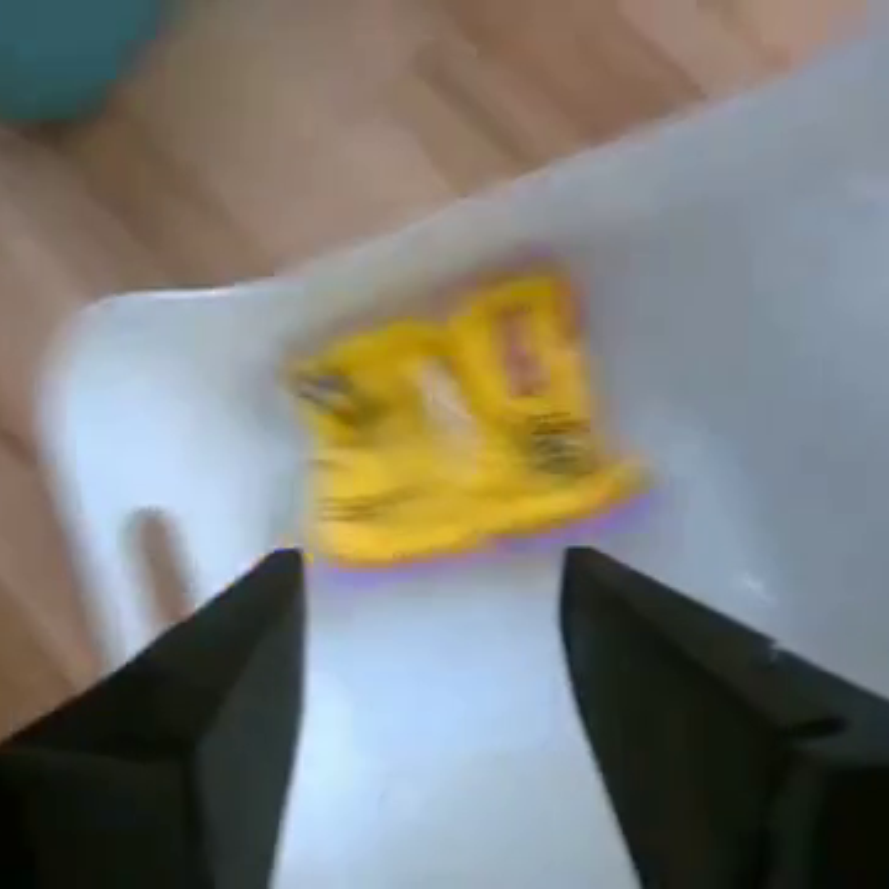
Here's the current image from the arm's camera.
**Would moving the gripper 22 cm in its pointing direction leave it still before the teal bin at [20, 60]? Answer yes or no.**
no

**Relative to my fingertips, how far to the side is the teal bin at [20, 60]? Round it.**
11 cm left

